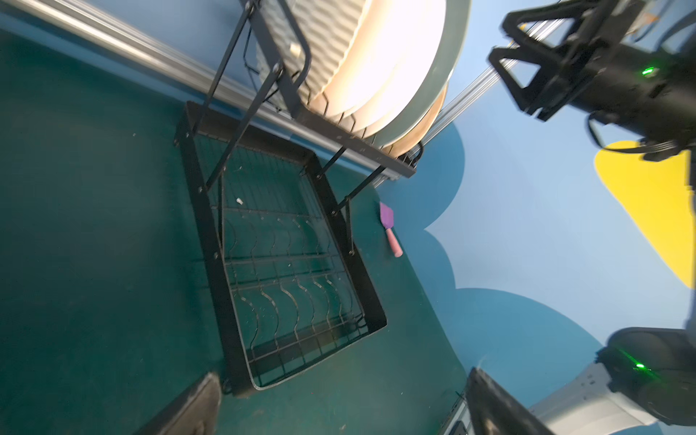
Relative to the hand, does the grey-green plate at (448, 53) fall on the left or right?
Right
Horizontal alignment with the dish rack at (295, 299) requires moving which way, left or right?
Left
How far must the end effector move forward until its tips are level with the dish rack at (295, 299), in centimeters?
27.1 cm
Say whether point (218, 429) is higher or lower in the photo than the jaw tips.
Lower
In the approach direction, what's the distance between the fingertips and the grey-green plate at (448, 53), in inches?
9.5 in
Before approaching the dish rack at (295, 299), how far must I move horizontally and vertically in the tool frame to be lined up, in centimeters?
Left 7.6 cm / down 18.6 cm
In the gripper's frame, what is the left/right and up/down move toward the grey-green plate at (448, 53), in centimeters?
Right 11.2 cm / up 13.6 cm
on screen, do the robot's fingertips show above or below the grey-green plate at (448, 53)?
Below
